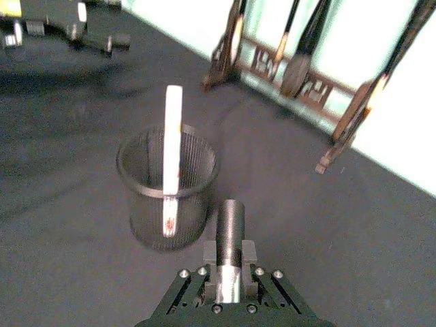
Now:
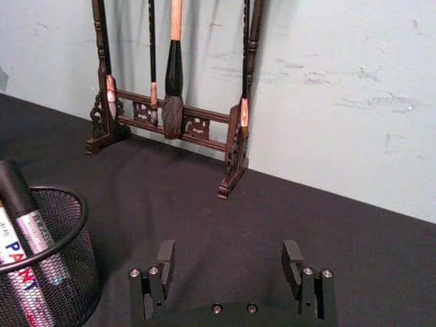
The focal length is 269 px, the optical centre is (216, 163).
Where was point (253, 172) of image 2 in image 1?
[354, 151]
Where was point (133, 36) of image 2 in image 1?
out of view
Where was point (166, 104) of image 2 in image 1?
[294, 62]
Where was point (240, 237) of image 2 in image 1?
[329, 215]
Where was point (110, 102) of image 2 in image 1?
[233, 45]
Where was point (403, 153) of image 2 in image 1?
out of view
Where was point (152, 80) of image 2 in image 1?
[285, 31]
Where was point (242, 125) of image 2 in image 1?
[367, 106]
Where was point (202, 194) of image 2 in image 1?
[300, 161]
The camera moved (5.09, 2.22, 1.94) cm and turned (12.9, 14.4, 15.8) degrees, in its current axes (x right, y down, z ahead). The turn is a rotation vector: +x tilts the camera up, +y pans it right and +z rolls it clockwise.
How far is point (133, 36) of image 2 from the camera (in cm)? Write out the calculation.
Match in image 1: out of view, so can't triangulate
Estimated depth ≈ 46.1 cm
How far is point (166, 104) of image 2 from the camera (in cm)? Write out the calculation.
Match in image 1: (294, 62)
Lens distortion: small
Corrected for the turn = (294, 62) rotated by (-12.9, -14.4, -15.8) degrees = (203, 121)
Disparity in x = 203 - 166 = 37 px
Pixels from centre = 203 - 216 = -13 px
Depth = (focal length × move right - pixels from centre × move ahead) / disparity = (269 × 5.09 - (-13) × 1.94) / 37 = (1369.21 - (-25.22)) / 37 = 1394.43 / 37 = 37.7 cm
